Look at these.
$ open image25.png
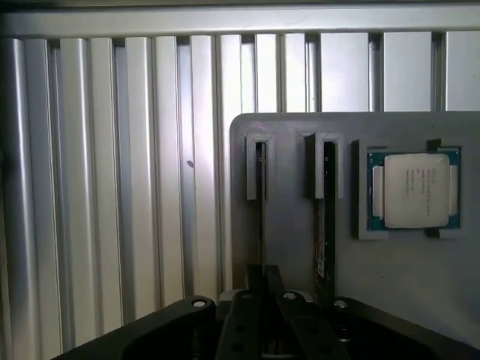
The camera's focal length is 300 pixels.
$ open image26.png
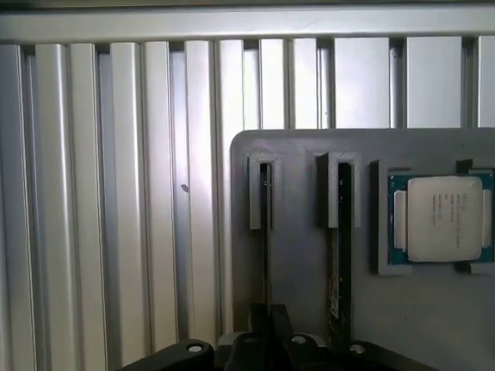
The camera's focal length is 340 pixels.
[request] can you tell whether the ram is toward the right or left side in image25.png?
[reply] Right.
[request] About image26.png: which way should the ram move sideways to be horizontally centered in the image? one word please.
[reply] Left.
